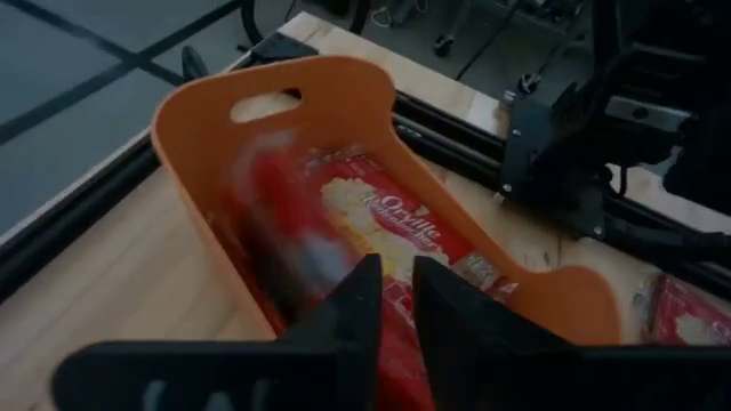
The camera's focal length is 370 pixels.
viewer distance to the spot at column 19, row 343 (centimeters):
22.2
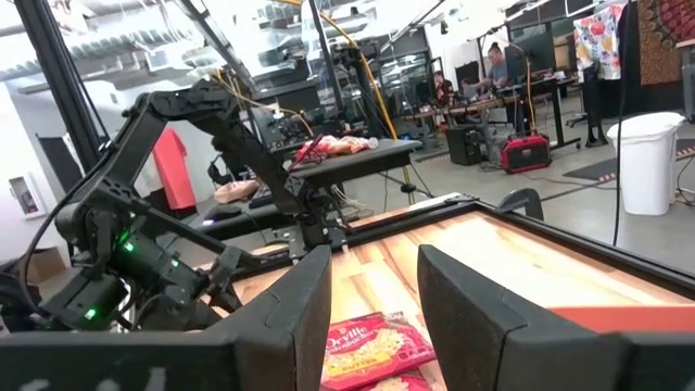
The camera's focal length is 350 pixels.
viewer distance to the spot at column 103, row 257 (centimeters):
40.7
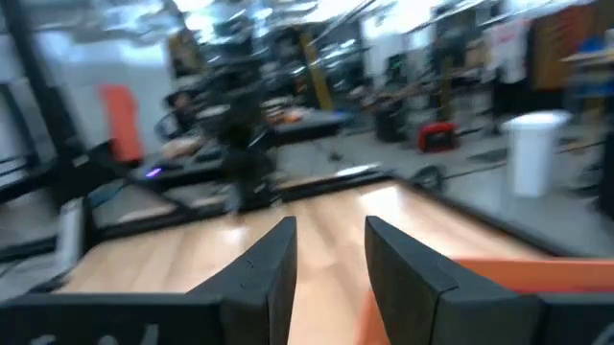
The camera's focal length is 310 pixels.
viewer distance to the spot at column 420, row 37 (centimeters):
458.8
